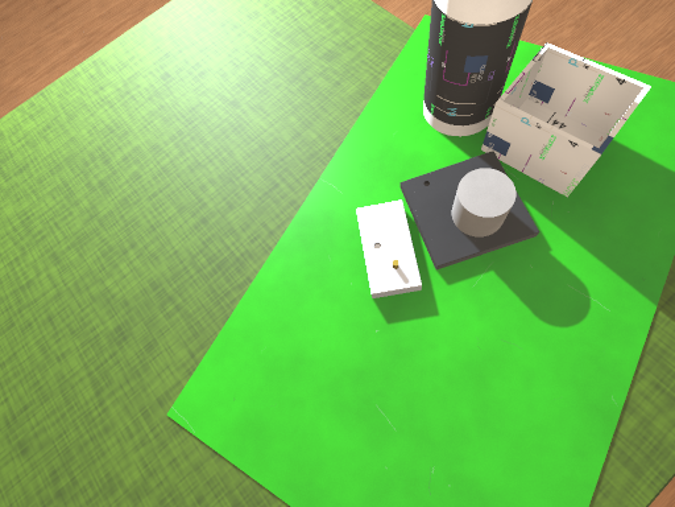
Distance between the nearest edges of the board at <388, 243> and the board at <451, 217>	0.5 cm
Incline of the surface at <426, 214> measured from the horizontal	0 degrees
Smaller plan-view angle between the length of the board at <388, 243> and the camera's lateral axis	82 degrees
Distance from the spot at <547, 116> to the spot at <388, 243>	19.0 cm
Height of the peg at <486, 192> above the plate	3.5 cm
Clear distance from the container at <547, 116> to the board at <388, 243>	9.0 cm
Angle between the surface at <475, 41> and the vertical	0 degrees
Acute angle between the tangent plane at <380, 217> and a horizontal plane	0 degrees
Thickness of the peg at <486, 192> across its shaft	4.2 cm
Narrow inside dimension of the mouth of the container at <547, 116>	6.4 cm
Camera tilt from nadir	23 degrees
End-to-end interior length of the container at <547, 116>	7.5 cm
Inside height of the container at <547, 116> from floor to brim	5.7 cm
